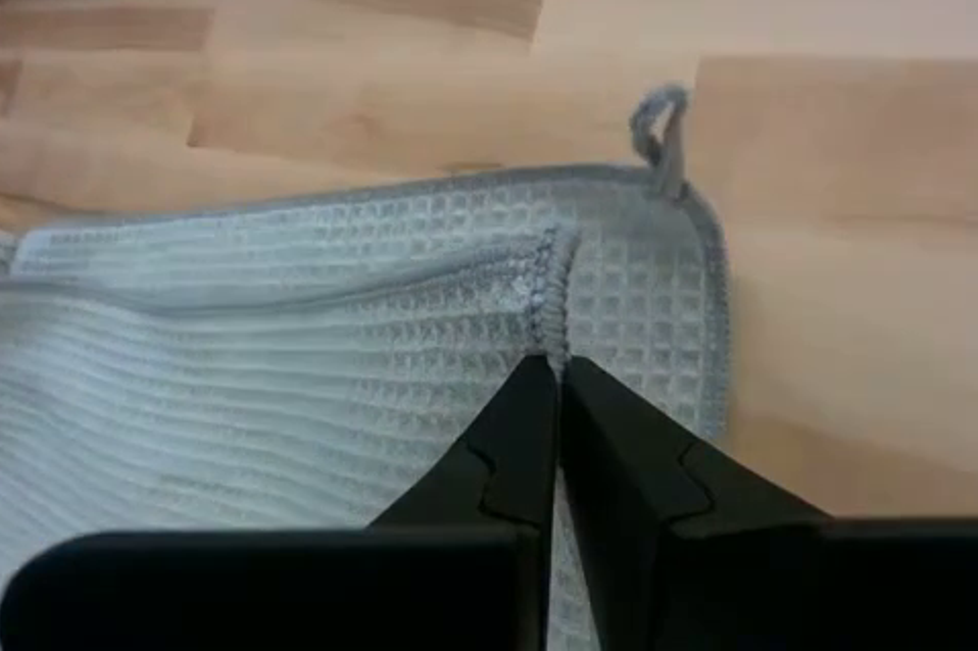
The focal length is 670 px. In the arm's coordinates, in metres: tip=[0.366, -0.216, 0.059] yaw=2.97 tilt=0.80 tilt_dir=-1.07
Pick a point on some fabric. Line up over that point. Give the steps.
Fabric: pixel (252, 356)
Going straight down, the gripper lands at: (689, 409)
Gap right in the picture ≈ -0.156 m
Gap up in the picture ≈ 0.023 m
Picture right, in the arm's axes = (cos(yaw), sin(yaw)) = (cos(2.97), sin(2.97)) = (-0.985, 0.171)
Picture up, in the arm's axes = (-sin(yaw), cos(yaw)) = (-0.171, -0.985)
Move = gap right * picture right + gap up * picture up = -0.156 * (-0.985, 0.171) + 0.023 * (-0.171, -0.985) = (0.150, -0.049) m
Target = tip + move = (0.366, -0.216) + (0.150, -0.049) = (0.516, -0.265) m
Length of the move = sqrt(0.150^2 + (-0.049)^2) = 0.158 m
Lined up before the move (within 0.02 m)? 0.158 >= 0.02, so no
